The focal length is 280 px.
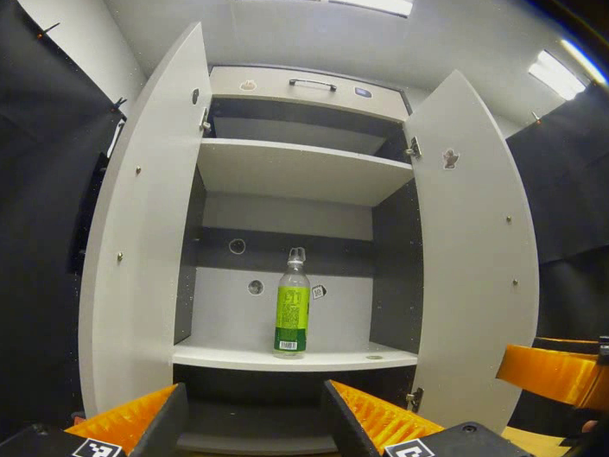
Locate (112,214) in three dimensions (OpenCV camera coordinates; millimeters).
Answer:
(-138, -16, 170)

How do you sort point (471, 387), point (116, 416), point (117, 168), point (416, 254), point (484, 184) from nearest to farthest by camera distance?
point (116, 416) → point (117, 168) → point (471, 387) → point (484, 184) → point (416, 254)

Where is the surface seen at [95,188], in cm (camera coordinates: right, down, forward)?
(-91.5, -24.3, 98.9)

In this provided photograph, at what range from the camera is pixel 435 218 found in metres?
0.492

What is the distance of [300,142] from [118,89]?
191.0 cm

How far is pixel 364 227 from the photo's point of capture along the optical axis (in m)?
0.782

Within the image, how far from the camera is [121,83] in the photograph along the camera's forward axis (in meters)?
1.585

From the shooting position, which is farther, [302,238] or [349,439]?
[302,238]

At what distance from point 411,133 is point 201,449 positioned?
0.844 metres

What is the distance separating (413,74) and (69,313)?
10.196 ft

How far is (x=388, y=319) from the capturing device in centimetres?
62.7

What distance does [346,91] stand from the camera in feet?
2.039

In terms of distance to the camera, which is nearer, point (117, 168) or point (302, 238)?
point (117, 168)

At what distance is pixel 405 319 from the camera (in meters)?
0.551

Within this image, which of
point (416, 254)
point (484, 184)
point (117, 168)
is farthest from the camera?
point (416, 254)

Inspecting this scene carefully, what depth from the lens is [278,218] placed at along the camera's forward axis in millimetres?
730

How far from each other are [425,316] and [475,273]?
0.155 meters

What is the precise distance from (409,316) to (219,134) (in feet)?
2.235

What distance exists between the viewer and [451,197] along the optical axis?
17.83 inches

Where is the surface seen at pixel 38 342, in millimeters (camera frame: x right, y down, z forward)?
(-849, 385, 510)

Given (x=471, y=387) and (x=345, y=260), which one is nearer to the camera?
(x=471, y=387)

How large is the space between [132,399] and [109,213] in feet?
0.635

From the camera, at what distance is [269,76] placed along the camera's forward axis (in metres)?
0.594
